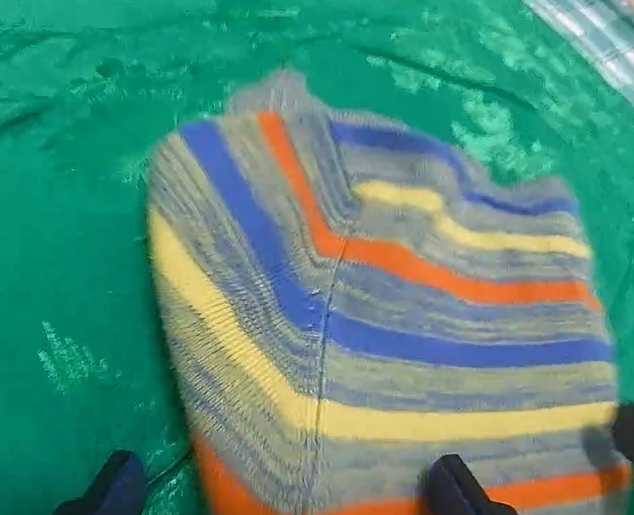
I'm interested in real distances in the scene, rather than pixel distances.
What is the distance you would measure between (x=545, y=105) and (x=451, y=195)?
264mm

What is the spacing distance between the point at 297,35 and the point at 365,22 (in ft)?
0.25

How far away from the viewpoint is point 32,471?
3.49 inches

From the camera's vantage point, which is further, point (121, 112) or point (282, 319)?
point (121, 112)

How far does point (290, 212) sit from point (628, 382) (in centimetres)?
22.5

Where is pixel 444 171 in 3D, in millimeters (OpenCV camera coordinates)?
(57, -41, 191)

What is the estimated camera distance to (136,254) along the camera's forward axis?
133mm

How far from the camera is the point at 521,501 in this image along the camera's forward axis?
4.88 inches

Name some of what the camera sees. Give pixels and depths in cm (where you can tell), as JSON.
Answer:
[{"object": "checked sheet", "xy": [611, 30]}, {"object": "striped knit garment", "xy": [385, 370], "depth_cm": 13.5}]

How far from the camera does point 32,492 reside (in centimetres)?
8.6

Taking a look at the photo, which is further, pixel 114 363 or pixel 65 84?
pixel 65 84

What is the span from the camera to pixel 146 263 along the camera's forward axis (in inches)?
5.25

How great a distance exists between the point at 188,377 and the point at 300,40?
0.21 m

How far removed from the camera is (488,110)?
28.9cm

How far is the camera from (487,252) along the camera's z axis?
186 mm

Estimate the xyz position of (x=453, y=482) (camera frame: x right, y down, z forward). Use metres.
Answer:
(0.037, 0.058, 0.101)

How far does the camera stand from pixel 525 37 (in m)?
0.51

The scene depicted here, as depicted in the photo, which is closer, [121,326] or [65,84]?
[121,326]
